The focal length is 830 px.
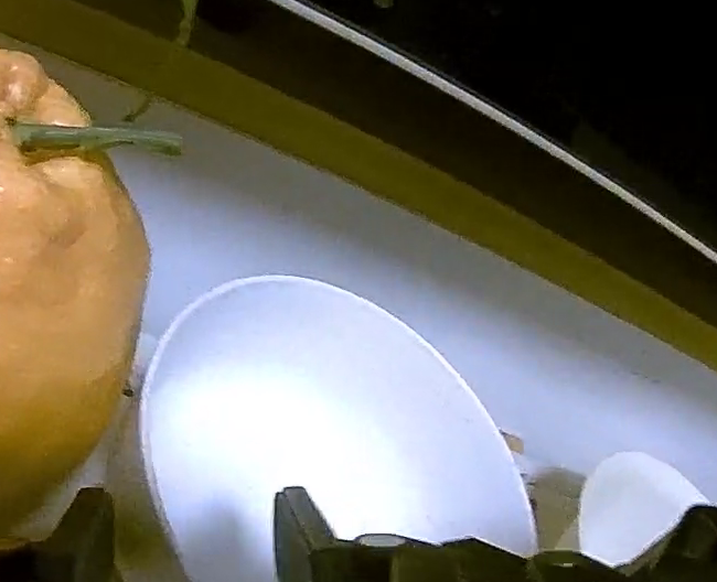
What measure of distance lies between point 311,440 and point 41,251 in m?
0.101

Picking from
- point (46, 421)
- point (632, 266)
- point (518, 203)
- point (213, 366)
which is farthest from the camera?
point (632, 266)

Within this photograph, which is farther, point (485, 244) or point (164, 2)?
point (485, 244)

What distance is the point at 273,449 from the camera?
20.1cm

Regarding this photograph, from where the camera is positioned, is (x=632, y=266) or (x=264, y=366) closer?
(x=264, y=366)

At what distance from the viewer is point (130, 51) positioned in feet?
0.669

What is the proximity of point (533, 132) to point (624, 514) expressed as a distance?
16.7 cm

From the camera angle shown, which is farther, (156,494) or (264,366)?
(264,366)

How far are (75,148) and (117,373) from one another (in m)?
0.044

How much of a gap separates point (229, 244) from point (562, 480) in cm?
16.8

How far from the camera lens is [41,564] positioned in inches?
3.76

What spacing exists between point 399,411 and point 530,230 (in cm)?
8.1

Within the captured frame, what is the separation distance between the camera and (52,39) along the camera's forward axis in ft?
0.646

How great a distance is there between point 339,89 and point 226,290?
0.253 feet

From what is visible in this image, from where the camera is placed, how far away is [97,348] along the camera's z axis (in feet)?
0.468

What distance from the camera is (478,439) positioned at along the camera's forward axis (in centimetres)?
21.5

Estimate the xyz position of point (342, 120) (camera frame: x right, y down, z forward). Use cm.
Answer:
(-0.4, -4.8, 22.7)

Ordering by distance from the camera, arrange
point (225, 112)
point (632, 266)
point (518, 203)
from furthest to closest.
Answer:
1. point (632, 266)
2. point (518, 203)
3. point (225, 112)

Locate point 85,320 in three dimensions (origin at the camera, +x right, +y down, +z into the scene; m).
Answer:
(-0.048, 0.005, 0.138)

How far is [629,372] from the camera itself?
0.327 meters

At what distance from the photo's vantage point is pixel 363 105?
9.22 inches

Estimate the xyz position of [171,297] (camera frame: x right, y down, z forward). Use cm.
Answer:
(-5.8, 0.2, 25.0)

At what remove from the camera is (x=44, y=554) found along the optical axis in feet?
0.319
